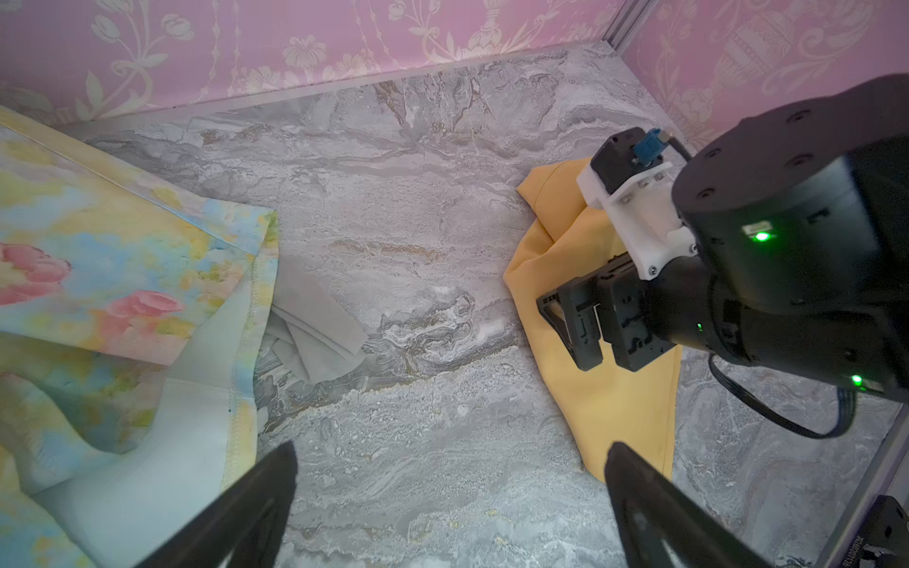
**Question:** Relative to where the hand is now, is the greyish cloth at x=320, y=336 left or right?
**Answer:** Left.

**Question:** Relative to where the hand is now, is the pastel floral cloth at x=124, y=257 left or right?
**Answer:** Left.

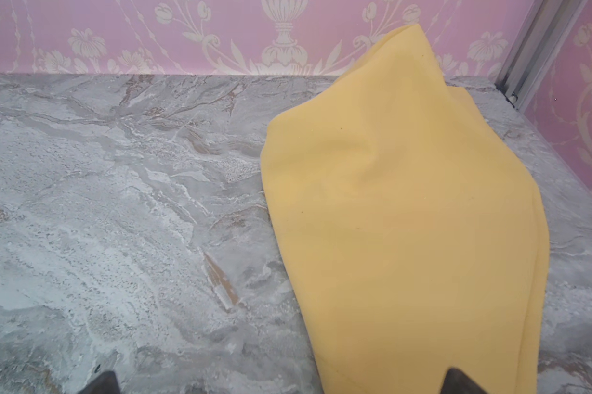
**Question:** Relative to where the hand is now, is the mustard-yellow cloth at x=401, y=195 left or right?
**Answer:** Right.

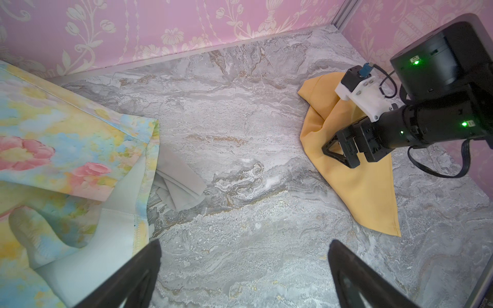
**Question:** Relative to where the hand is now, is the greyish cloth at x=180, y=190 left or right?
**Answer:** Left.

